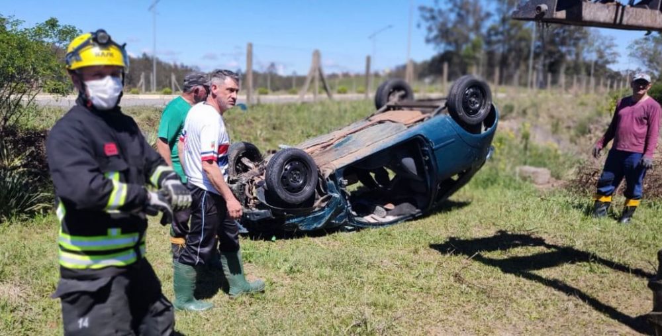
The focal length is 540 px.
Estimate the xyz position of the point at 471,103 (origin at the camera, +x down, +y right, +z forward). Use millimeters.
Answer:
(-812, 1770, 6809)

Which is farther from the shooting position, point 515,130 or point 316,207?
point 515,130

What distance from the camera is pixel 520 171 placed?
35.6ft

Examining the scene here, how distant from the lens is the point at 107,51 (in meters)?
2.50

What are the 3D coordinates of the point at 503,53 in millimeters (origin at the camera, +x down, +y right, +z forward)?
(-10692, 16100, 50281)

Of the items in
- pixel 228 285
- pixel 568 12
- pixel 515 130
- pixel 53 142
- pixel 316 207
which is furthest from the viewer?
pixel 515 130

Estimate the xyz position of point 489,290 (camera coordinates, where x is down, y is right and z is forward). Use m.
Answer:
(1.07, 1.38, 4.69)

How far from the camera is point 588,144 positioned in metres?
13.5

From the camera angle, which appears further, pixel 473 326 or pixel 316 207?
pixel 316 207

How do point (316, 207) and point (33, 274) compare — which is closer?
point (33, 274)

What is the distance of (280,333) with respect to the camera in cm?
381

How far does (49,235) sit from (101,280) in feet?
12.3

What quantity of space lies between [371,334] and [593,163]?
6.17m

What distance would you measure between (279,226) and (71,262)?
11.5 feet

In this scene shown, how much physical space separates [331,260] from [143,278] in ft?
8.91

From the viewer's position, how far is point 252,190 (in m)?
5.79

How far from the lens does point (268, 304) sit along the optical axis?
14.3 ft

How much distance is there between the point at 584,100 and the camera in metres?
19.6

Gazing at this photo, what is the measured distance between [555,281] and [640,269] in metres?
1.04

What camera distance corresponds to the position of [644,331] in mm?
4027

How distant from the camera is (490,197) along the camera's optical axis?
27.7 ft

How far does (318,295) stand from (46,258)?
2576mm

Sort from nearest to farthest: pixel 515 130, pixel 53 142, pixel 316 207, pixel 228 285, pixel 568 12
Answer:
pixel 53 142 < pixel 568 12 < pixel 228 285 < pixel 316 207 < pixel 515 130
